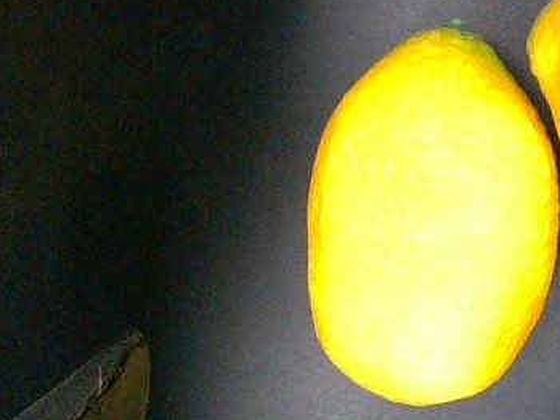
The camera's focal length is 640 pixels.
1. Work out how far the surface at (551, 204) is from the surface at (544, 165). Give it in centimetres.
0.8 cm
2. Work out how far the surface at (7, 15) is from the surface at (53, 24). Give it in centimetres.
1.7 cm
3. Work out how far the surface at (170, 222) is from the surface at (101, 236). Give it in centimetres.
2.6 cm
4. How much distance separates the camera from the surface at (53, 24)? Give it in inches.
8.0 in
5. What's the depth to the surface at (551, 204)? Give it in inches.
4.8 in
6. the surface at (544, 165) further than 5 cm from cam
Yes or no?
yes
